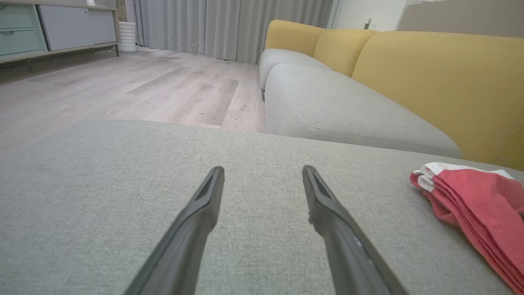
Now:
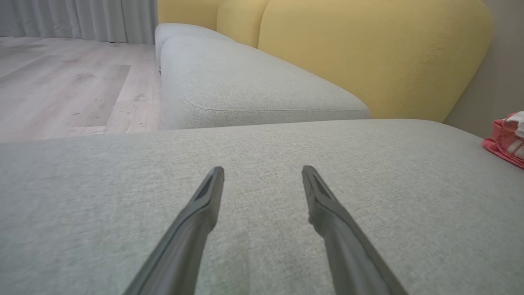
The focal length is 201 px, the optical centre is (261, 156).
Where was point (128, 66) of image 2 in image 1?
[237, 81]
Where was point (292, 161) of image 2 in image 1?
[383, 169]
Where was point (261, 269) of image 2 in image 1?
[366, 204]
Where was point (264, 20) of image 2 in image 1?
[363, 52]
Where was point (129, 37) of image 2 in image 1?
[238, 57]
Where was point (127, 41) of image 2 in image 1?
[236, 59]
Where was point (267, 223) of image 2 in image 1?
[368, 191]
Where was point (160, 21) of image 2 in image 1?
[267, 46]
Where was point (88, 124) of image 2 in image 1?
[209, 122]
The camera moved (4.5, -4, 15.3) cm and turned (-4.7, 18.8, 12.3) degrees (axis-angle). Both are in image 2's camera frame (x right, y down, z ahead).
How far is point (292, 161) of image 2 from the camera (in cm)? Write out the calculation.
In image 1: (383, 169)
Lens distortion: small
With the camera's turn undone = (383, 169) rotated by (4.7, -18.8, -12.3) degrees = (304, 135)
Shift in y = 135 − 161 = -26 px
Pixels from centre = 135 − 156 = -21 px
Depth = (focal length × move down − pixels from centre × move ahead) / shift = (201 × (-4) − (-21) × 15.3) / (-26) = (-804 − (-321.3)) / (-26) = -482.7 / (-26) = 18.6 cm
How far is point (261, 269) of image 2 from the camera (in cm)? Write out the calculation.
In image 1: (366, 204)
Lens distortion: small
With the camera's turn undone = (366, 204) rotated by (4.7, -18.8, -12.3) degrees = (297, 169)
Shift in y = 169 − 269 = -100 px
Pixels from centre = 169 − 156 = 13 px
Depth = (focal length × move down − pixels from centre × move ahead) / shift = (201 × (-4) − 13 × 15.3) / (-100) = (-804 − 198.9) / (-100) = -1002.9 / (-100) = 10.0 cm
